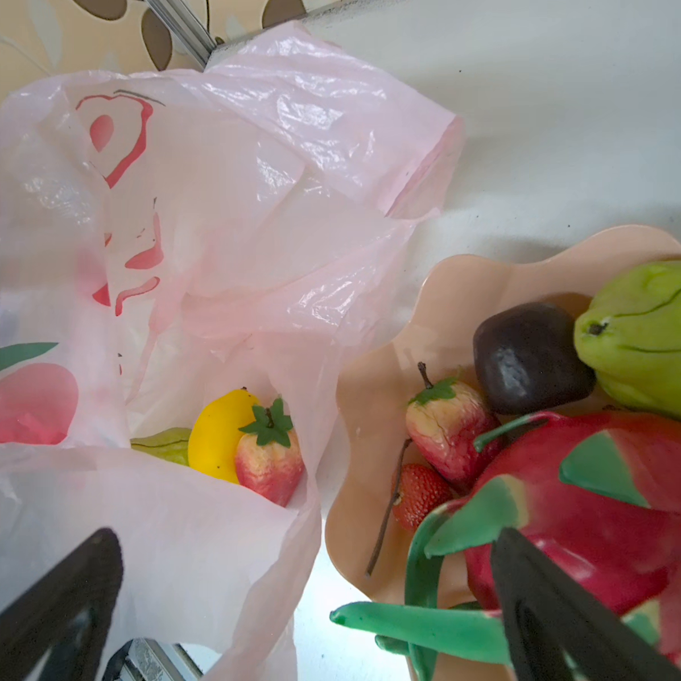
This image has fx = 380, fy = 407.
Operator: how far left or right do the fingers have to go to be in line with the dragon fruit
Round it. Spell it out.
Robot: Twelve centimetres to the right
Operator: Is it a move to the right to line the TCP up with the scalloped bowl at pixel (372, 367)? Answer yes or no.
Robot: Yes
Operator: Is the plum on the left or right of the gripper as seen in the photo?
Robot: Right
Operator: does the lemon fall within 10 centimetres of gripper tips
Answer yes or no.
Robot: No
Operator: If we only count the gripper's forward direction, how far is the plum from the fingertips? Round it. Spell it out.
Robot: Eleven centimetres
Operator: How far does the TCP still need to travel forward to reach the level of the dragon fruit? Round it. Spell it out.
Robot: Three centimetres
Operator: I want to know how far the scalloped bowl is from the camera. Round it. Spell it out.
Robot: Twenty-six centimetres
